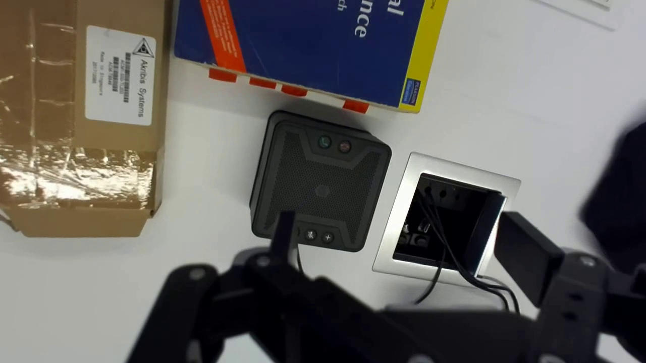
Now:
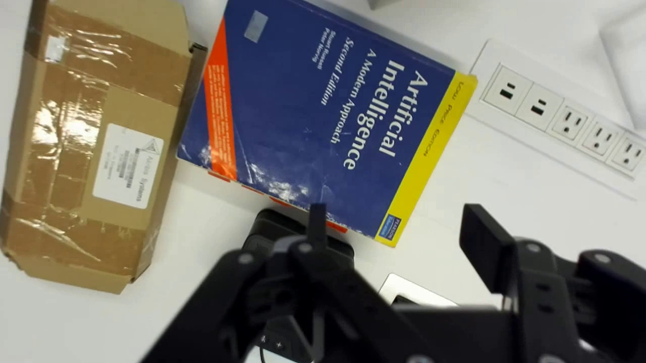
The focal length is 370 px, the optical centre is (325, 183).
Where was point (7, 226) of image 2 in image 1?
out of view
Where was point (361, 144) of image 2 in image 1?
[369, 7]
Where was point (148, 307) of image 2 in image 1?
[169, 251]
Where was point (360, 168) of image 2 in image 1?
[371, 34]
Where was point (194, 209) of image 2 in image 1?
[198, 128]
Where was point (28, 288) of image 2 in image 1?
[23, 265]
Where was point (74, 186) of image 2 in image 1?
[61, 111]
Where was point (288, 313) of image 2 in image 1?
on the gripper
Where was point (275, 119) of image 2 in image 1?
out of view
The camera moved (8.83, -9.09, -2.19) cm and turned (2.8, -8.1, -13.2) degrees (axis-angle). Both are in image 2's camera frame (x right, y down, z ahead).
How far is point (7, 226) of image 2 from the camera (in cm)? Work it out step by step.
In image 1: out of view, so can't triangulate
Estimated depth ≈ 36.7 cm
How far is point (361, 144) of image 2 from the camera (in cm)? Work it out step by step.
In image 1: (369, 7)
Lens distortion: small
Corrected for the turn = (369, 7) rotated by (-2.8, 8.1, 13.2) degrees = (459, 44)
Parallax in y = 44 - 144 = -100 px
Pixels from centre = 44 - 183 = -139 px
Depth = (focal length × move down - pixels from centre × move ahead) / parallax = (370 × (-9.09) - (-139) × (-2.19)) / (-100) = (-3363.3 - 304.41) / (-100) = -3667.71 / (-100) = 36.7 cm
